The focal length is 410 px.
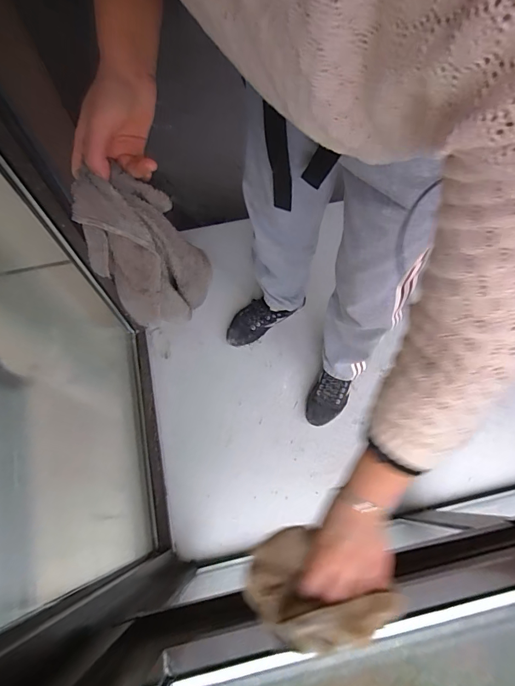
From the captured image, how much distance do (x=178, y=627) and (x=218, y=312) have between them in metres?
0.867

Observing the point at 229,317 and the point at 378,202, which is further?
the point at 229,317

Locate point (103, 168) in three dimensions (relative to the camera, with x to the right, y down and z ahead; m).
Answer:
(-0.151, -0.171, 0.397)

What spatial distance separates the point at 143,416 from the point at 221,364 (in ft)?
0.852

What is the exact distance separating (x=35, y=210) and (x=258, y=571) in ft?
2.070

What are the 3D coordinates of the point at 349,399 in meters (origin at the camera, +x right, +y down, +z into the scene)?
(0.251, 0.154, 1.112)

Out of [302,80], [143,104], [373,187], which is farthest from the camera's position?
[373,187]

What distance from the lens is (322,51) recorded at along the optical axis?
22.3 centimetres

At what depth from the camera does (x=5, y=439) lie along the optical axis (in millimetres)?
1357

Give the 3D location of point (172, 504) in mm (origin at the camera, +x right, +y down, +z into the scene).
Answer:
(-215, 408, 1028)

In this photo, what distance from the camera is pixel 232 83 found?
139.3cm

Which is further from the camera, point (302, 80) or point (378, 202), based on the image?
point (378, 202)

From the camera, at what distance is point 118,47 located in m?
0.375

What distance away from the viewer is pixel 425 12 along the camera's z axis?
0.566 ft

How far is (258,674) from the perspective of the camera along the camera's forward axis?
42.9cm

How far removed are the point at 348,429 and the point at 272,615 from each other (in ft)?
2.331

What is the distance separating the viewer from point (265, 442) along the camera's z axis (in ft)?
3.560

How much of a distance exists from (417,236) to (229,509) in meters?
0.777

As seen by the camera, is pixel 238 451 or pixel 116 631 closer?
pixel 116 631

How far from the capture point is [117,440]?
45.88 inches

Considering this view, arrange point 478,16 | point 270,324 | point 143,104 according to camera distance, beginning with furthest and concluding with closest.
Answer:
1. point 270,324
2. point 143,104
3. point 478,16

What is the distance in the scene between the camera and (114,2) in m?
0.364

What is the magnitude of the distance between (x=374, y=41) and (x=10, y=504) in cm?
161.5
